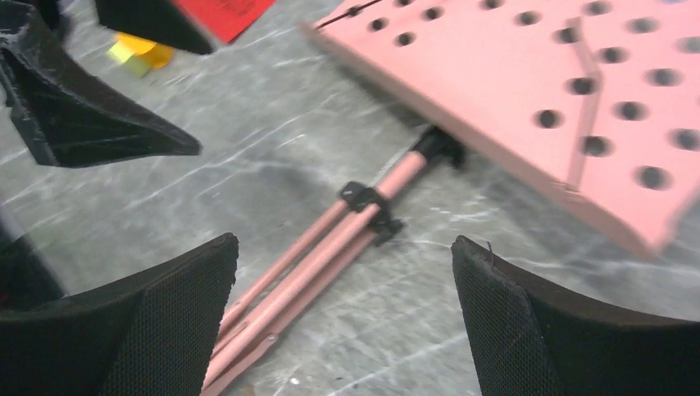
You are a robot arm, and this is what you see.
The range from the camera to the point at (469, 247) is 4.9 inches.
From the point at (30, 247) to the point at (249, 171) it is 11.4 inches.
By my estimate, the point at (30, 247) is 17.1 inches from the camera.
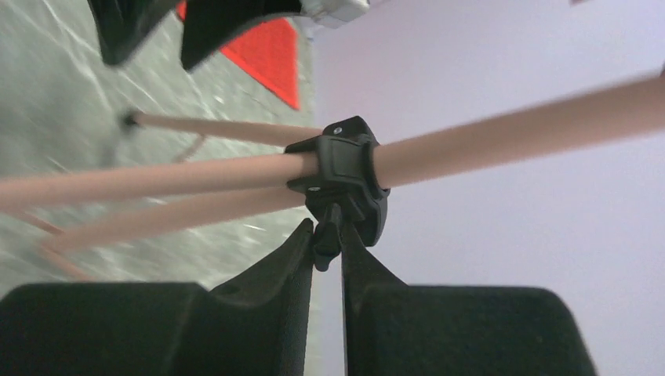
The range from the camera to the point at (68, 211) is 11.9 inches.
From the point at (97, 157) to the point at (68, 211) it is 2.4 inches.
By my estimate, the point at (632, 22) is 21.4 inches from the camera.
